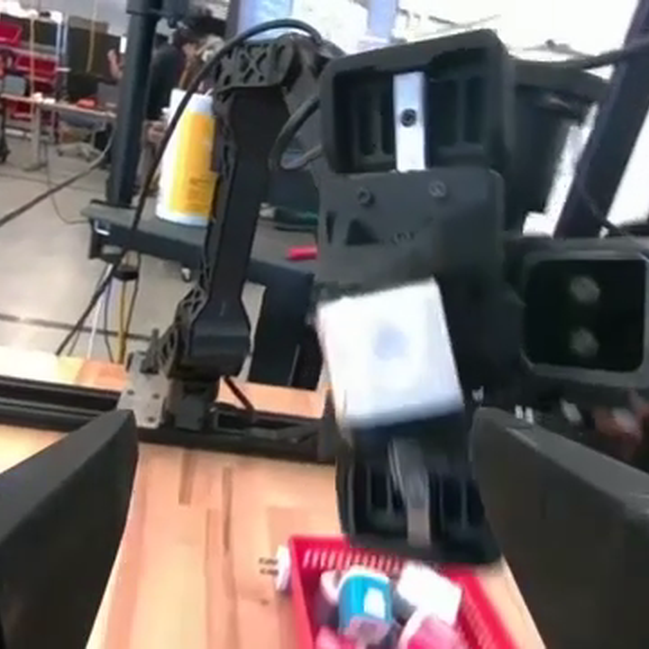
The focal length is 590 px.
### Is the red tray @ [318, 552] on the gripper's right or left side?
Right

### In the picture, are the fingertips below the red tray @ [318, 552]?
No

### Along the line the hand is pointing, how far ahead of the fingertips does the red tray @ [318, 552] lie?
Approximately 288 millimetres

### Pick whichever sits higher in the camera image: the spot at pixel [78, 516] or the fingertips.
The fingertips

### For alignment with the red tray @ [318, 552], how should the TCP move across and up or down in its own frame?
Right: 41 millimetres, then down: 277 millimetres

